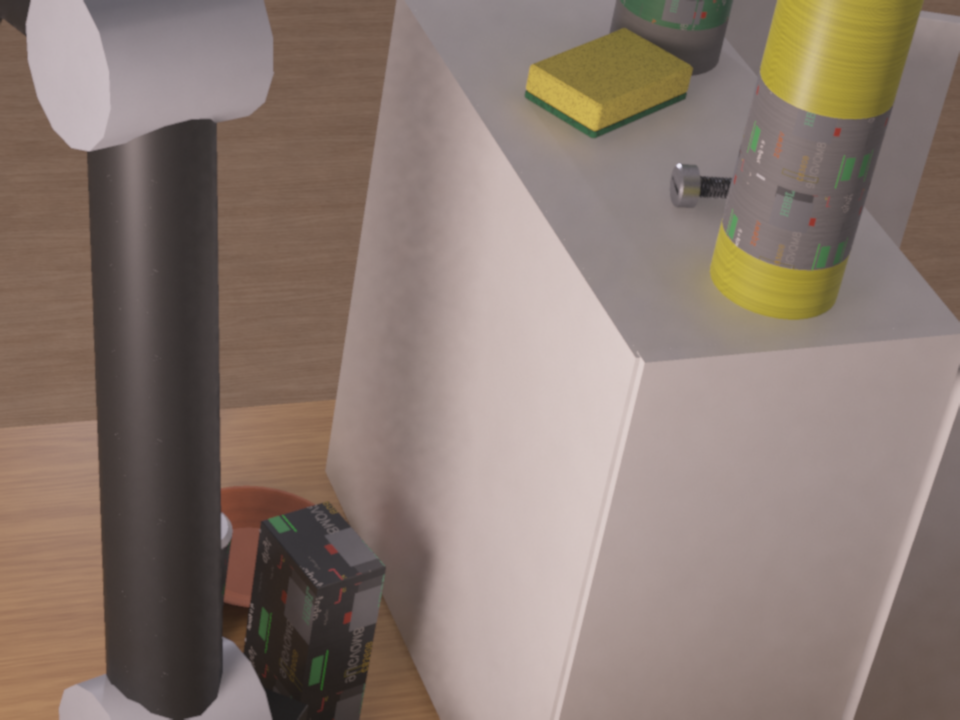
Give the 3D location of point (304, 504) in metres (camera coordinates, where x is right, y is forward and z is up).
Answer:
(-0.152, 2.122, -0.125)

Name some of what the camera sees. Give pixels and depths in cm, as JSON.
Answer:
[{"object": "sponge", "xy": [608, 82], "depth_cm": 179.0}]

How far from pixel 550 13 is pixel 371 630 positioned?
19.71 inches

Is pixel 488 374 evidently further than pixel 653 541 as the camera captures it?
Yes

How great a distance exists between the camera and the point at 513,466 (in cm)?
177.3

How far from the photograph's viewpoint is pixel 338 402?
2144mm

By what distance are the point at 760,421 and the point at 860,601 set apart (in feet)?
0.723

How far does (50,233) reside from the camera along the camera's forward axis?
3803 millimetres

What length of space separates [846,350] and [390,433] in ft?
1.700

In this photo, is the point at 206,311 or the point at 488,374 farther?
the point at 488,374

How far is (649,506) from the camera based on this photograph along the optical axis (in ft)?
5.382

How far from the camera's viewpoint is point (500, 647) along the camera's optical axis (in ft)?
5.994

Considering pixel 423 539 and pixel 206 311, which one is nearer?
pixel 206 311

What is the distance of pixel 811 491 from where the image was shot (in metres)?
1.687

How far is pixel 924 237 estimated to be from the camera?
13.783 ft

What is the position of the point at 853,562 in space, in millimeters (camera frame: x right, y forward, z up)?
(266, 1748, -144)

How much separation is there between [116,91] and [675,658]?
0.594 m

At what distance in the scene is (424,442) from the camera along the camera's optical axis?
194.6 centimetres
